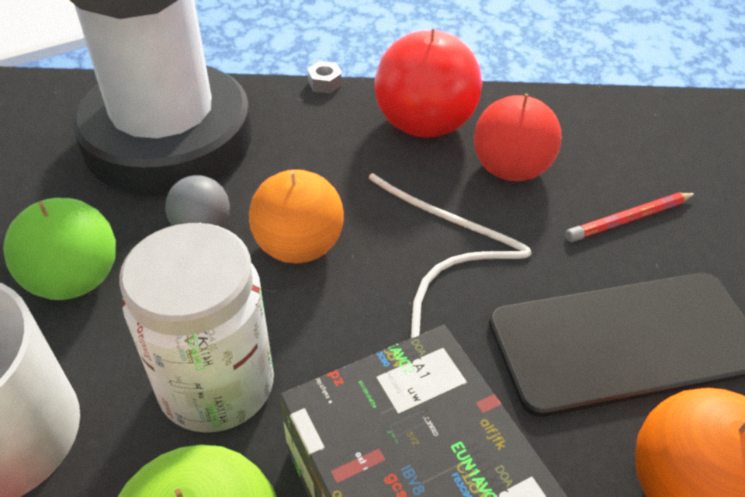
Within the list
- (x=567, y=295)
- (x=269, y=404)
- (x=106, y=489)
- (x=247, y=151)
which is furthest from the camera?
(x=247, y=151)

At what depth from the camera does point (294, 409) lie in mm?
342

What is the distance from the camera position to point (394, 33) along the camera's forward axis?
85.10 inches

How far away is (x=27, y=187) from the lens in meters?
0.533

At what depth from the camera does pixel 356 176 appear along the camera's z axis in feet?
1.796

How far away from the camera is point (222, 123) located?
53.2 cm

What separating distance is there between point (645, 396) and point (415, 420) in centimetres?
16.2

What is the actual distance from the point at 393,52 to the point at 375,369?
0.909ft

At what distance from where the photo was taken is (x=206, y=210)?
47.3 cm

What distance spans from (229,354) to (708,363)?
28.4 centimetres

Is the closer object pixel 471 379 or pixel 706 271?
pixel 471 379

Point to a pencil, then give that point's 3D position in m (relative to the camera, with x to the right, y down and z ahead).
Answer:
(625, 217), at (0.181, -0.022, 0.512)

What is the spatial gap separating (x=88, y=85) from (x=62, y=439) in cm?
34.8

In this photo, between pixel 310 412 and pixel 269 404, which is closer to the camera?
pixel 310 412

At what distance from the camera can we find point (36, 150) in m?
0.561

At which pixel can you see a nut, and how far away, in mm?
[324, 77], 611 mm

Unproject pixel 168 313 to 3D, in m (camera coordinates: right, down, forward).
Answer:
(-0.092, 0.029, 0.325)

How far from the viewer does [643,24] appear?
87.56 inches

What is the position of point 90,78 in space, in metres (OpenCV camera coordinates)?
(-0.247, -0.148, 0.626)
